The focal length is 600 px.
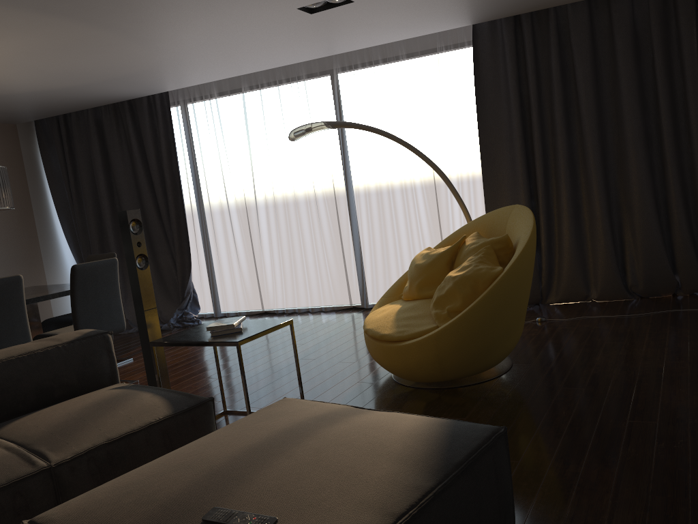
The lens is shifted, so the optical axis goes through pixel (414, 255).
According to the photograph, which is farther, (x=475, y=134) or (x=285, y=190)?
(x=285, y=190)

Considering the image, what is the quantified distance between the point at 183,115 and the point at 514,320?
16.4 ft

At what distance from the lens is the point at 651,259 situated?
5062mm

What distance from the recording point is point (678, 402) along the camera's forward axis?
2929 mm

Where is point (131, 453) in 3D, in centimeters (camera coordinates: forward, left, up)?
(233, 110, -77)

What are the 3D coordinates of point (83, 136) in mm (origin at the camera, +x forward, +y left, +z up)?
(6980, 3857, 1387)

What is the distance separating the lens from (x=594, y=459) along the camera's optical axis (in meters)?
2.46

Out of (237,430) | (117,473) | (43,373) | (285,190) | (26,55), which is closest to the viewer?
(237,430)

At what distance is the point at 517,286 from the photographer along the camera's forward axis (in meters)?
3.26

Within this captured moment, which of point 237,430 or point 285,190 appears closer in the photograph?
point 237,430

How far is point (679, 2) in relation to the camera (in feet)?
15.1

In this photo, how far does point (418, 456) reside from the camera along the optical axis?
176 centimetres

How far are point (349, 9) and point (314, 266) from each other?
9.76 feet

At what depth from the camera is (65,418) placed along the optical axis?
7.99 feet

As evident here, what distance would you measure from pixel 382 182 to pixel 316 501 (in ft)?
15.5

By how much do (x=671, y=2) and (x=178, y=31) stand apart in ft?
12.3

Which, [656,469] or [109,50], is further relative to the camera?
[109,50]

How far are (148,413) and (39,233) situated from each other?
579cm

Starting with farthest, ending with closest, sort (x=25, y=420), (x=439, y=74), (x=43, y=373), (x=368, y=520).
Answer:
(x=439, y=74)
(x=43, y=373)
(x=25, y=420)
(x=368, y=520)

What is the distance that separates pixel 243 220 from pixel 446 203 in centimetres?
234

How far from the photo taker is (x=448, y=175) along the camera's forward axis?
579cm

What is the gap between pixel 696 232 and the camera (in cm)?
498

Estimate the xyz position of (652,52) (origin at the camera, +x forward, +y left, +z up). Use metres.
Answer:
(4.84, -1.92, 1.64)
